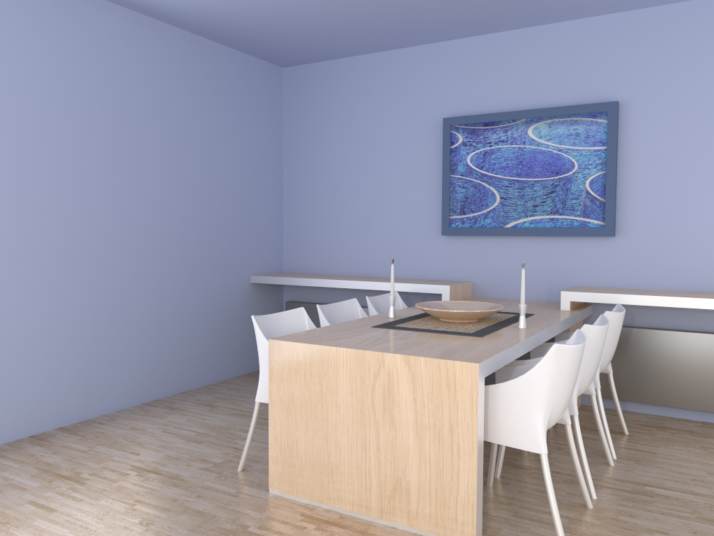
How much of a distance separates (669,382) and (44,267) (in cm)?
399

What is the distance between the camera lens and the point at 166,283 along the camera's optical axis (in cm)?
450

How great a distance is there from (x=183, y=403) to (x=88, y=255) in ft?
4.01

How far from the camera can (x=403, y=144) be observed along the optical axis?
5.02 metres

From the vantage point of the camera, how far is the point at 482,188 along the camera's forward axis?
182 inches

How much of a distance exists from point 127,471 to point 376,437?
1.40 metres

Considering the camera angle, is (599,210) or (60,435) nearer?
(60,435)

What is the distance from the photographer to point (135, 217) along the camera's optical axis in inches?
167

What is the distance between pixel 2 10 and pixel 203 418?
266 centimetres

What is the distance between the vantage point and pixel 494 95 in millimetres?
4618

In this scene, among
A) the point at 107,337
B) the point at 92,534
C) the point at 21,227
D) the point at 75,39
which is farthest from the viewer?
the point at 107,337

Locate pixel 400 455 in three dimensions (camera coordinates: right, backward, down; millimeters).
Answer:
(176, -2503, 758)

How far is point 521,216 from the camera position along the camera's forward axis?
448cm

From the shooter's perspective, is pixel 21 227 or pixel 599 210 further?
pixel 599 210

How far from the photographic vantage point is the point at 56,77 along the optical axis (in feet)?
12.2

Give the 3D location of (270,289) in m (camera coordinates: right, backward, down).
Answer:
(-0.77, -5.55, 0.20)

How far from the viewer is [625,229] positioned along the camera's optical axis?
420 centimetres

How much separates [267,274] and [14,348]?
2.26 m

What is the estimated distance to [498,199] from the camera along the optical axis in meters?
4.57

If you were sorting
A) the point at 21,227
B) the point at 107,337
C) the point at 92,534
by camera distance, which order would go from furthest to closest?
the point at 107,337, the point at 21,227, the point at 92,534

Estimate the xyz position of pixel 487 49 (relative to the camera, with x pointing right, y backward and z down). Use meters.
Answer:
(0.98, -4.63, -1.63)

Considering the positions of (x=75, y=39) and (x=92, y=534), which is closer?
(x=92, y=534)

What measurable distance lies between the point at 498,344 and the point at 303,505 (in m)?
1.12
